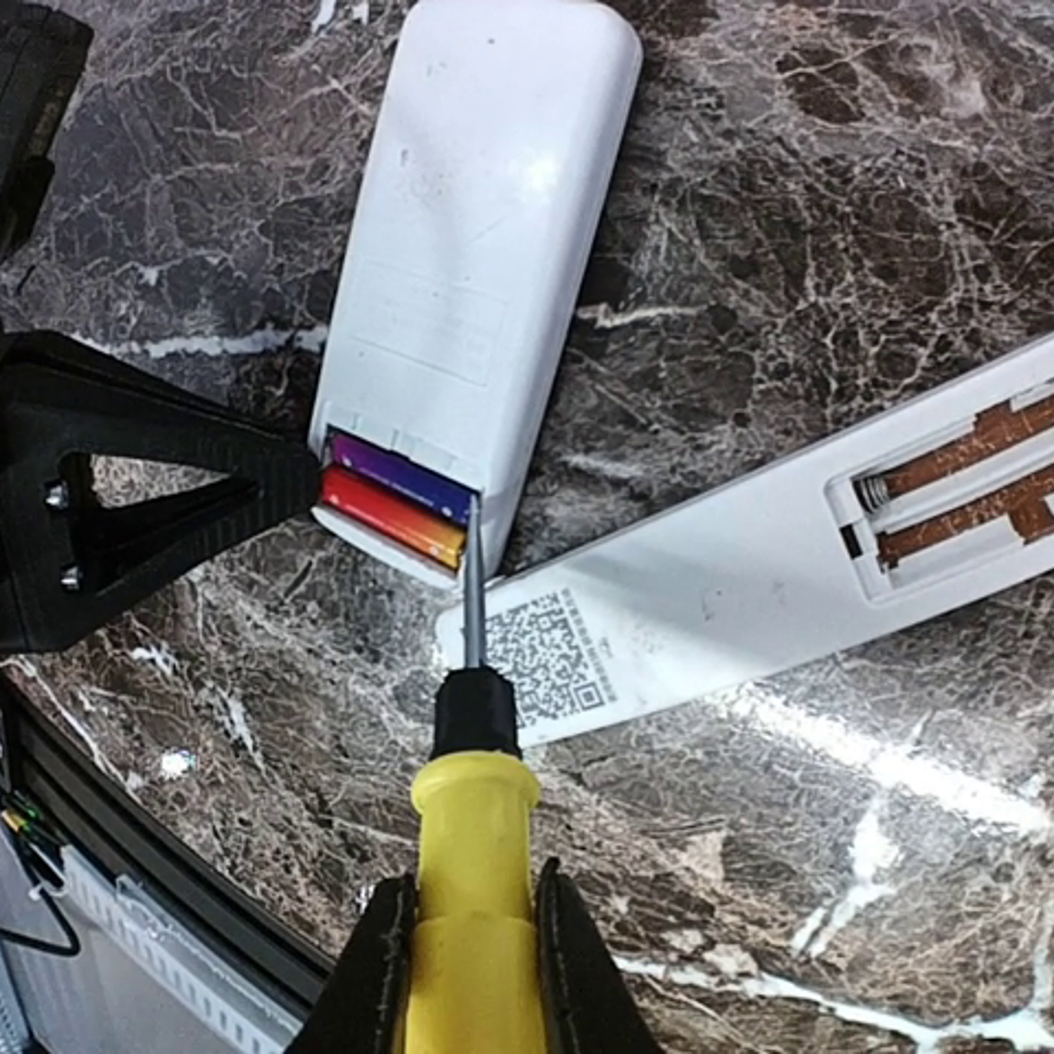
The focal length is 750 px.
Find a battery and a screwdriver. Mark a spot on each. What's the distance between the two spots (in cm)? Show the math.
Battery: at (354, 495), depth ≈ 17.8 cm
Screwdriver: at (477, 1004), depth ≈ 6.6 cm
Offset in the image plane ≈ 6.3 cm
Depth offset = 17.8 - 6.6 = 11.2 cm
Distance = √(offset in the image plane² + depth offset²) = √(6.3² + 11.2²) = 12.9 cm
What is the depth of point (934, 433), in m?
0.107
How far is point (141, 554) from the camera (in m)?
0.167
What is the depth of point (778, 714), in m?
0.149
